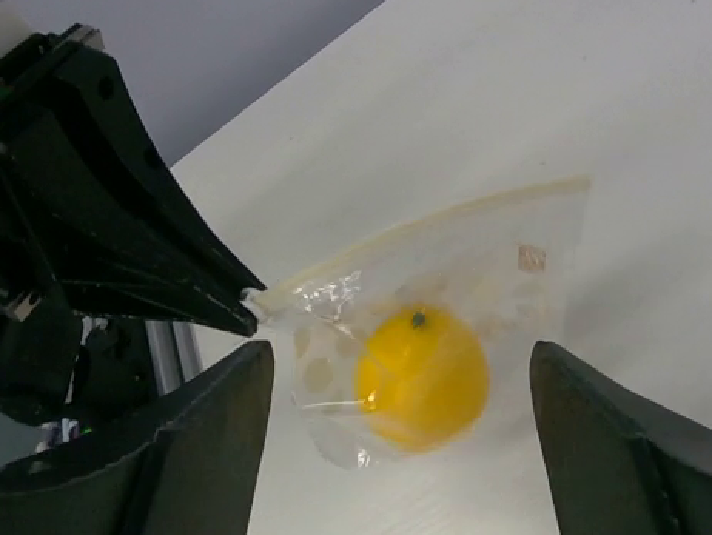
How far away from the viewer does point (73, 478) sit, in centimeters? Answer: around 7.1 cm
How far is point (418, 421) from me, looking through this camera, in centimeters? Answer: around 27.3 cm
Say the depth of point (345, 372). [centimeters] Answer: around 26.6 cm
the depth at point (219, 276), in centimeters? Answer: around 26.4 cm
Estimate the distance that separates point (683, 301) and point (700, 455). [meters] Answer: around 0.330 m
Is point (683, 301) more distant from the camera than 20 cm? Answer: yes
